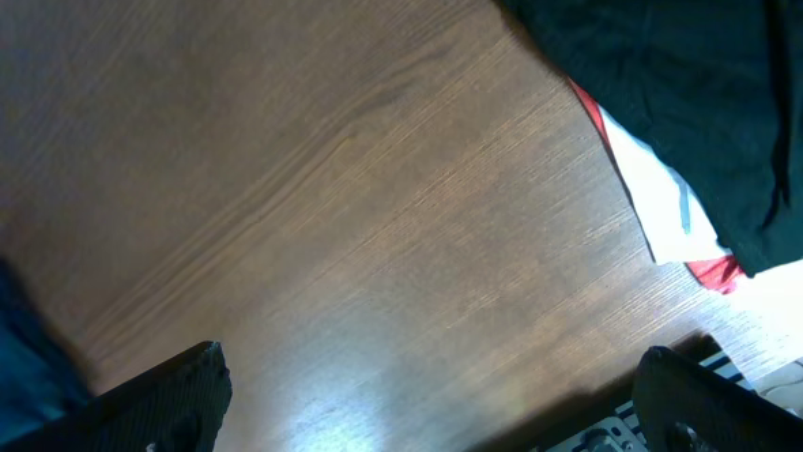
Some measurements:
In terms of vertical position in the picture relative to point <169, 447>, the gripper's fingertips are further up.
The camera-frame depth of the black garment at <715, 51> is 28.9cm.
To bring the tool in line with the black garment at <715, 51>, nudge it right.
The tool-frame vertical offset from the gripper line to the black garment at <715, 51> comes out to 4.4cm up.
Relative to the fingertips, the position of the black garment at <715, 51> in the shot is higher.
